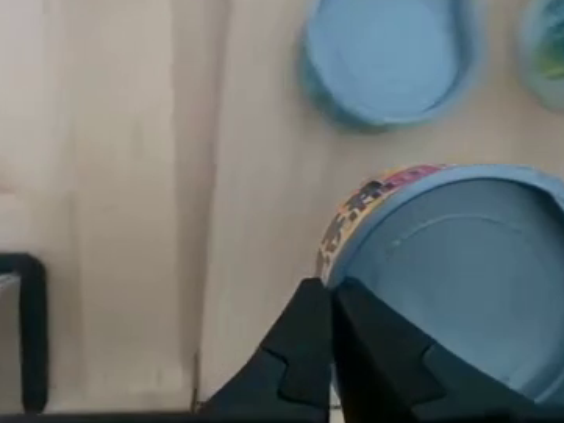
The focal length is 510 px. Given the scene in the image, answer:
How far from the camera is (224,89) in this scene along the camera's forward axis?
0.703 feet

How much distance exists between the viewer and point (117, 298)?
253mm

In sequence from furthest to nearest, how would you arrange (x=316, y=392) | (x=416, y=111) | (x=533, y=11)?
(x=533, y=11)
(x=416, y=111)
(x=316, y=392)

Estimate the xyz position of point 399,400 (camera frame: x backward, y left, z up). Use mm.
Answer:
(-61, -14, -23)

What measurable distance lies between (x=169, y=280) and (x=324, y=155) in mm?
102

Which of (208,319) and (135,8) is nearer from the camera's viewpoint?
(208,319)

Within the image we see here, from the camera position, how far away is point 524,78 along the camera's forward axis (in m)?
0.225

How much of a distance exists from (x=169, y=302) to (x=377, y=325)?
0.630ft

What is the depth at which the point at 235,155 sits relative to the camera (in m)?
0.215

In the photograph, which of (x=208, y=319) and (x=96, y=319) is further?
(x=96, y=319)

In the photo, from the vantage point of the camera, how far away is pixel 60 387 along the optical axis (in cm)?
24.9

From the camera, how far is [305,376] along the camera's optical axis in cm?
6.4

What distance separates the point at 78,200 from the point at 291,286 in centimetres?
11.5

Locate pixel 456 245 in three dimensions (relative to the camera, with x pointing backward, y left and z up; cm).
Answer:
(-11.1, -3.8, -0.8)

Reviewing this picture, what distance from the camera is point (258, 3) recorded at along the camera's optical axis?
21.6 cm

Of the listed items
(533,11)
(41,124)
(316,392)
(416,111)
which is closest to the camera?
(316,392)

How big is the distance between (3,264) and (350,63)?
183 millimetres

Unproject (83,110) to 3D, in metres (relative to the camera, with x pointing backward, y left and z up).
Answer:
(-0.250, 0.098, 0.050)

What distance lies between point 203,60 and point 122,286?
0.121 m

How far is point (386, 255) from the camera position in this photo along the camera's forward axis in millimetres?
110

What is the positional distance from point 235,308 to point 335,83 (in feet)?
0.328

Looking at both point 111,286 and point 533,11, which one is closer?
point 533,11

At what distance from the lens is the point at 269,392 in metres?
0.060
